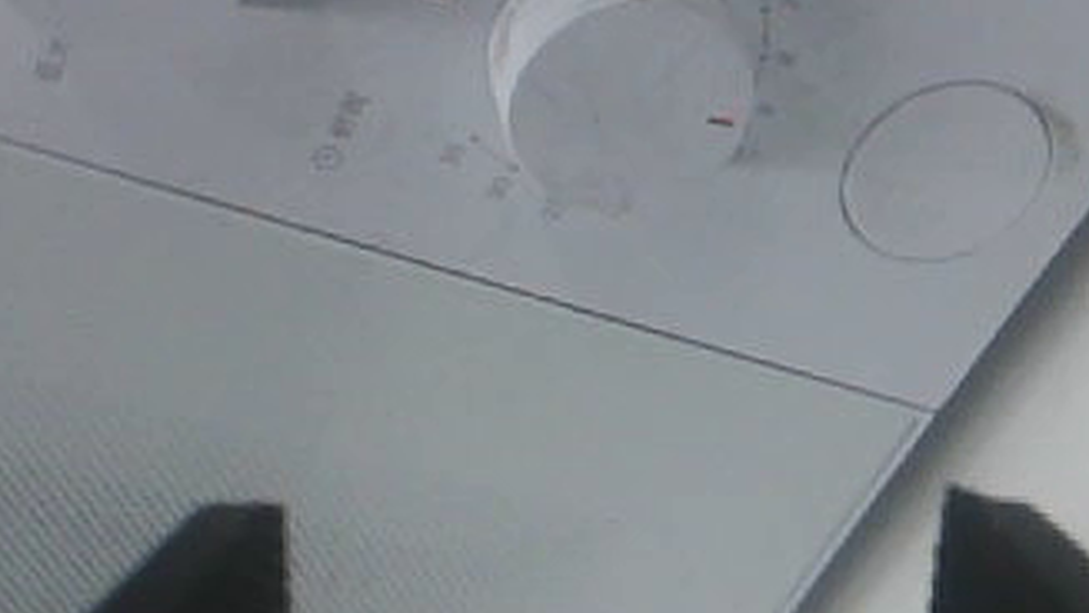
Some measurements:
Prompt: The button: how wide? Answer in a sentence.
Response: Measured across, the button comes to 35 mm.

